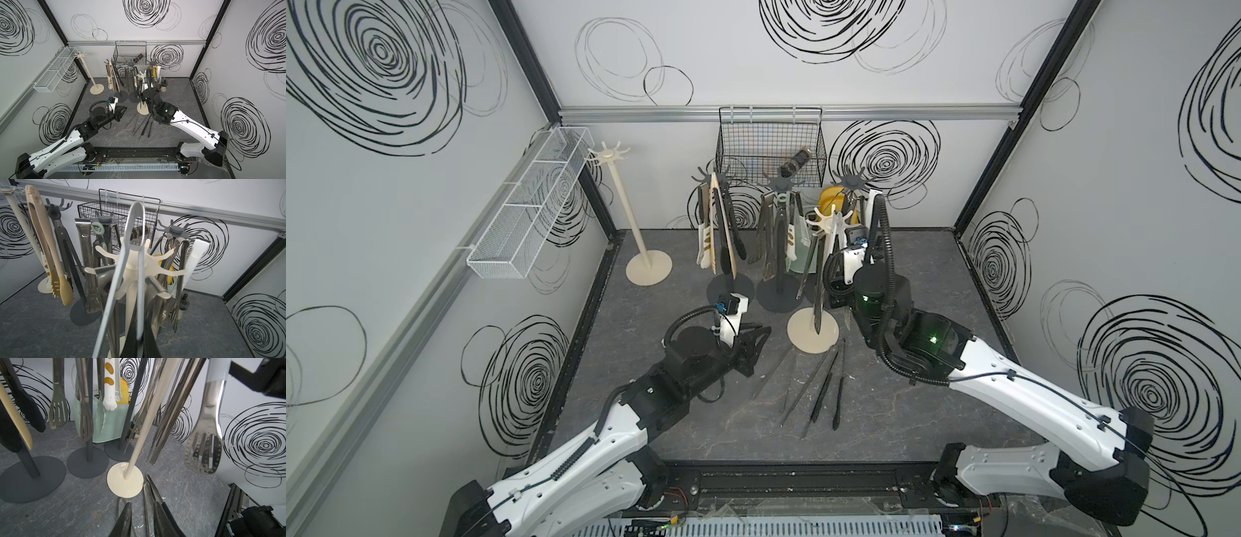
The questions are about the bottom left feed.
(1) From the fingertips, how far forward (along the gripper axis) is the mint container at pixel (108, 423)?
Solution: 34.5 cm
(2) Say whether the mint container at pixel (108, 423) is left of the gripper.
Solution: yes
